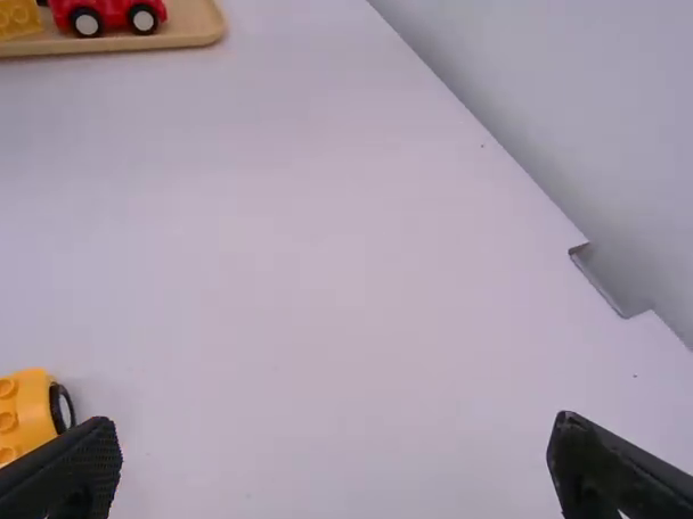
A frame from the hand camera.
Question: How far laterally do the gripper fingers have to travel to be aligned with the black-rimmed wheel @ column 62, row 409? In millimeters, please.
Answer: 130 mm to the left

Question: The black-rimmed wheel @ column 62, row 409 — depth? In millimeters, please.
Answer: roughly 213 mm

